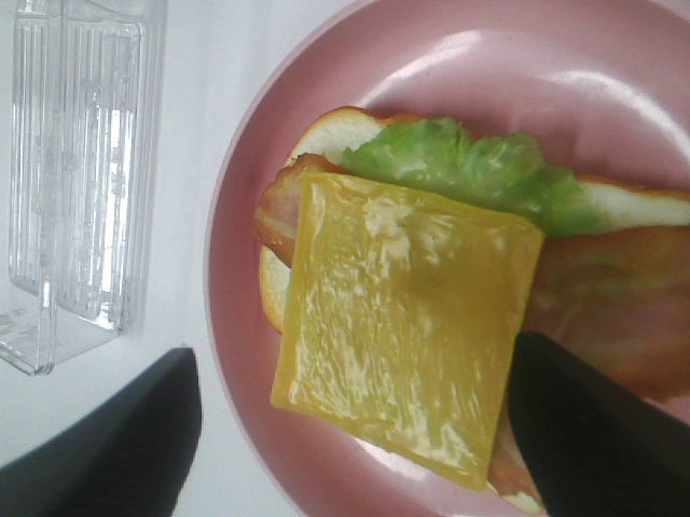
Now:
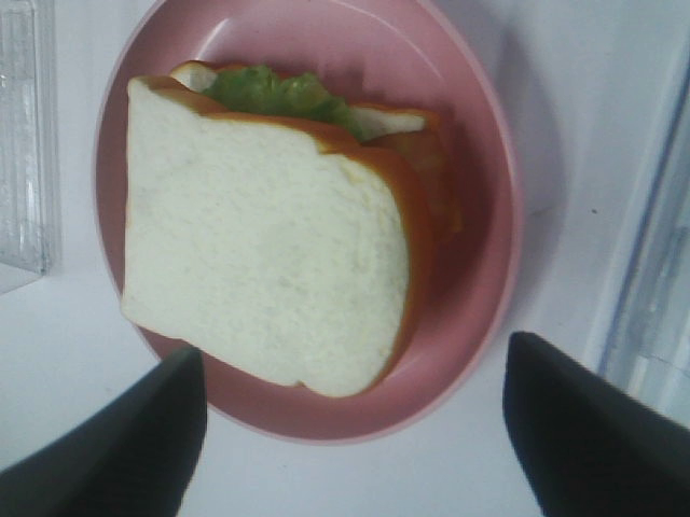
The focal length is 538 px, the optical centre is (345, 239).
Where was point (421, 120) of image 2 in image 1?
[688, 208]
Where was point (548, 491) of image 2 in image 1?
on the gripper
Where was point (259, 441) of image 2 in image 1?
out of view
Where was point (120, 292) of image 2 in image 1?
[224, 379]
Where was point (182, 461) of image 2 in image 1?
on the gripper
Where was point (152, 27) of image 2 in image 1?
[303, 65]
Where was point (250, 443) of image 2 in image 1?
out of view
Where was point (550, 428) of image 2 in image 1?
on the gripper
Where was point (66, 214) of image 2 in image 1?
[155, 268]
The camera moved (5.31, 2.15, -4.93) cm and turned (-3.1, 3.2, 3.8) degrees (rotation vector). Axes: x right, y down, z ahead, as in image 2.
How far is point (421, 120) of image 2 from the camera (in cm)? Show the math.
Match in image 1: (688, 208)
Lens distortion: small
With the camera's turn undone = (688, 208) rotated by (3.1, -3.2, -3.8) degrees = (645, 159)
Parallax in x = 645 - 421 = 224 px
Pixels from centre = 645 - 345 = 300 px
Depth = (focal length × move right - pixels from centre × move ahead) / parallax = (538 × 5.31 - 300 × (-4.93)) / 224 = (2856.78 - (-1479)) / 224 = 4335.78 / 224 = 19.4 cm
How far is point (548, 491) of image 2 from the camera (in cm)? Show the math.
Match in image 1: it moves with the camera, so can't triangulate
Depth ≈ 10.1 cm
